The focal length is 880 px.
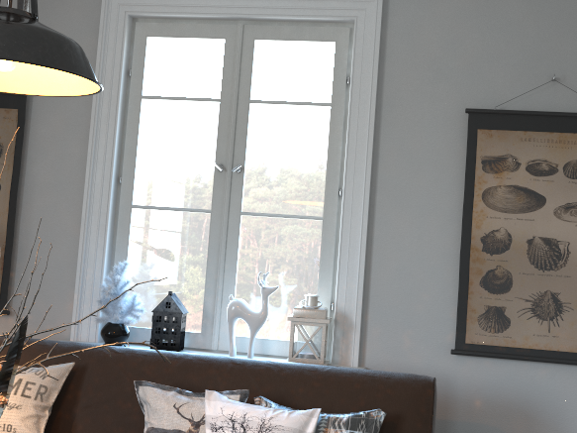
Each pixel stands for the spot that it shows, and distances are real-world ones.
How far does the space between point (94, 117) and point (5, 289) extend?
97cm

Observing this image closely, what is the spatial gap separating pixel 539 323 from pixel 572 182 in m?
0.65

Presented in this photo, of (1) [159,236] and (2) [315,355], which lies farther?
(1) [159,236]

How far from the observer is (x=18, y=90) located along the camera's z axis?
2.51m

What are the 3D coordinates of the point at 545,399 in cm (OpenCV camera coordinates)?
(116, 82, 393)

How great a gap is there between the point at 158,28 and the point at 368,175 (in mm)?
1340

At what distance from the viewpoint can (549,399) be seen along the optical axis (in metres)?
3.93

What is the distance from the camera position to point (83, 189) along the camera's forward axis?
4475 millimetres

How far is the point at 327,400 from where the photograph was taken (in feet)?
11.5

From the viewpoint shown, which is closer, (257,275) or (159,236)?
(257,275)

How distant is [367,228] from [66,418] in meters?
1.57

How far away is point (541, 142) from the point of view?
3.96 metres

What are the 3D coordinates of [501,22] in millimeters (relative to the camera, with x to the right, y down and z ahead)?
(1003, -915, 4073)

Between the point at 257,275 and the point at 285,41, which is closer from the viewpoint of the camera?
the point at 257,275

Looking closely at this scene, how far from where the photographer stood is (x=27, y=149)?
4558 mm

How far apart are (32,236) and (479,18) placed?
2.47 metres

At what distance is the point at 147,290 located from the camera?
14.5 feet

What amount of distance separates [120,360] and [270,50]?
1.67m

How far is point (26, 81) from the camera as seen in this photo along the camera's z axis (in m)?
2.50

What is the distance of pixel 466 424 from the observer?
4.00m

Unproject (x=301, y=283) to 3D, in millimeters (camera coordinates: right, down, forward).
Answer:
(63, 324, 4249)
